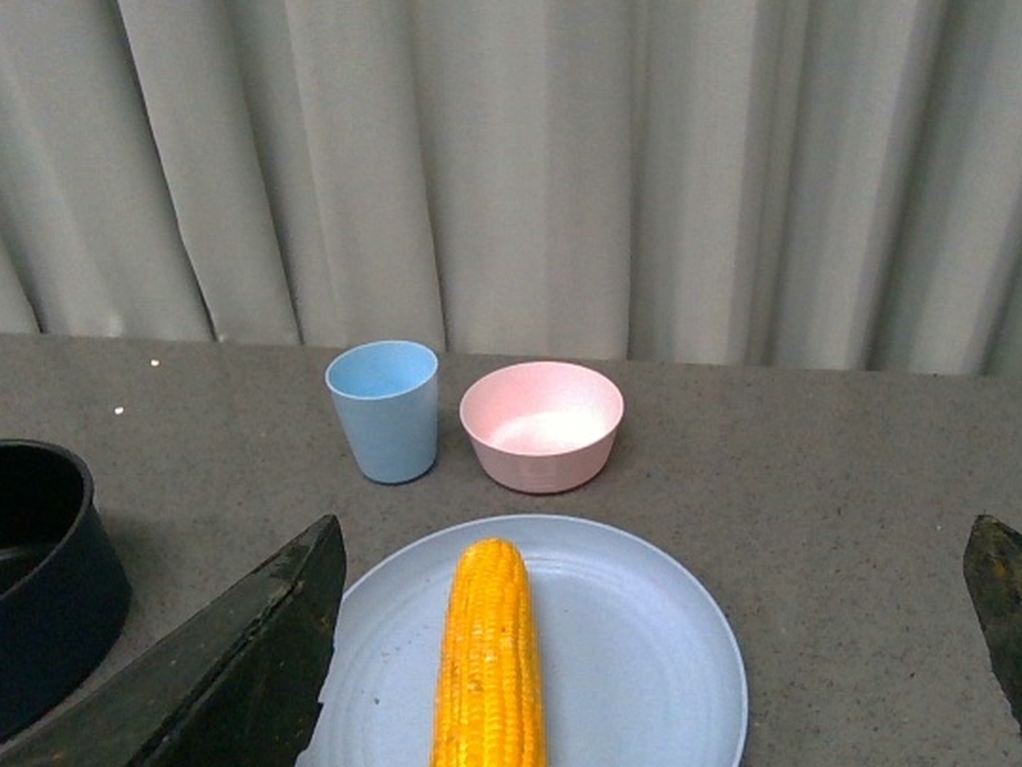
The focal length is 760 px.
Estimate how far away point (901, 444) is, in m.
0.580
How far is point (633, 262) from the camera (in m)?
0.677
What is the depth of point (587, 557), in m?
0.456
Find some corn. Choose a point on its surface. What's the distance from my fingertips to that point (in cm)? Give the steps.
Where the fingertips would meet: at (637, 534), depth ≈ 10.0 cm
Corn: at (491, 752), depth ≈ 31.4 cm
Ahead = object depth - fingertip depth = 31.4 - 10.0 = 21.4 cm
Right of the fingertips ≈ -4.4 cm
Down from the fingertips ≈ 14.0 cm
Distance = √(ahead² + right² + down²) = √(21.4² + (-4.4)² + 14.0²) = 25.9 cm
